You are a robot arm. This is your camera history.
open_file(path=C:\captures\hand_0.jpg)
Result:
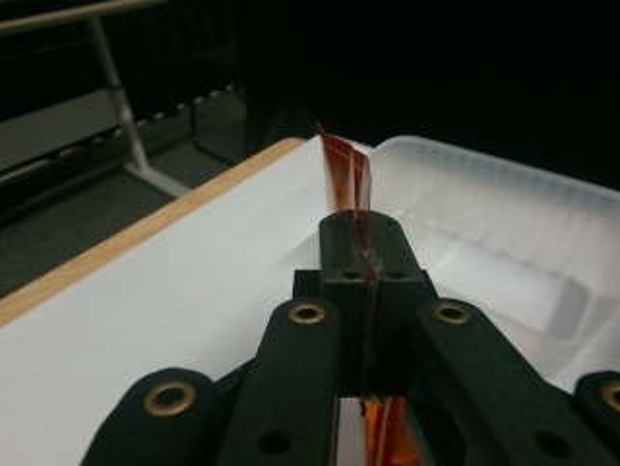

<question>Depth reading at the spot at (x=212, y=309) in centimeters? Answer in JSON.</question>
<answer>{"estimate_cm": 39}</answer>
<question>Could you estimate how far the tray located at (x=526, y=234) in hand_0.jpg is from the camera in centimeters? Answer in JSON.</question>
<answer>{"estimate_cm": 40}</answer>
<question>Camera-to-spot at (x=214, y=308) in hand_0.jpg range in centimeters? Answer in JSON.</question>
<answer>{"estimate_cm": 39}</answer>
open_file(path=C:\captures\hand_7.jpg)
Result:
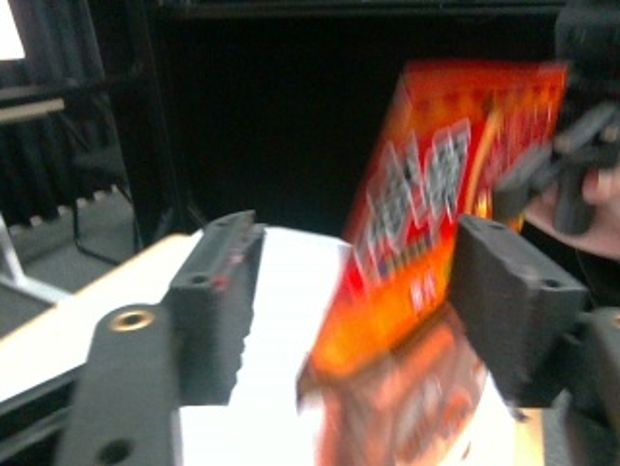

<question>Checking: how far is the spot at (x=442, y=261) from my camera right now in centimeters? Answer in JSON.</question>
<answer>{"estimate_cm": 17}</answer>
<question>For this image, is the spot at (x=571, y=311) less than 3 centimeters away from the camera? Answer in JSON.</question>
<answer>{"estimate": false}</answer>
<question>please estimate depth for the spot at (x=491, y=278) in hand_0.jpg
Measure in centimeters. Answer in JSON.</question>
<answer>{"estimate_cm": 40}</answer>
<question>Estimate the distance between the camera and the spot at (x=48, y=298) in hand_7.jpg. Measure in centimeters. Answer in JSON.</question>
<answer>{"estimate_cm": 160}</answer>
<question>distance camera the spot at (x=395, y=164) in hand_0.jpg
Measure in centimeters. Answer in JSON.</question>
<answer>{"estimate_cm": 44}</answer>
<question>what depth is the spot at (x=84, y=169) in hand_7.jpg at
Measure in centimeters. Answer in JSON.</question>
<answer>{"estimate_cm": 174}</answer>
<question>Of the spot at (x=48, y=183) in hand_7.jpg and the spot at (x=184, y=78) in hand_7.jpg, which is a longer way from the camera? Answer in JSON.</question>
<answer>{"estimate": "spot at (x=48, y=183) in hand_7.jpg"}</answer>
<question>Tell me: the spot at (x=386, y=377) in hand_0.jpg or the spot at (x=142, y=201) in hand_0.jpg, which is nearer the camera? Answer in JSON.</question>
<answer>{"estimate": "spot at (x=386, y=377) in hand_0.jpg"}</answer>
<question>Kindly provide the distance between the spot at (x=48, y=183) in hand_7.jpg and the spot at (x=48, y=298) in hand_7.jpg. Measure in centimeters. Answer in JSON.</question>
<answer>{"estimate_cm": 96}</answer>
